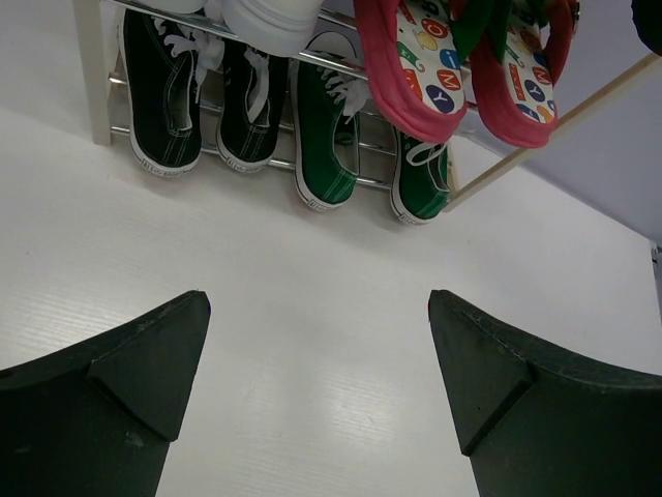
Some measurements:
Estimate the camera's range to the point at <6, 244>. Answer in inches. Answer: ~14.2 inches
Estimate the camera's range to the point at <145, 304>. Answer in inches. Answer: ~15.4 inches
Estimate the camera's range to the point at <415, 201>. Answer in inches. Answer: ~19.4 inches
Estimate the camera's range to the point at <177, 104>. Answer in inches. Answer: ~15.0 inches
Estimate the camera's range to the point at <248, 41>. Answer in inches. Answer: ~11.7 inches
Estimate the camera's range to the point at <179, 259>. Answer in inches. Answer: ~16.5 inches
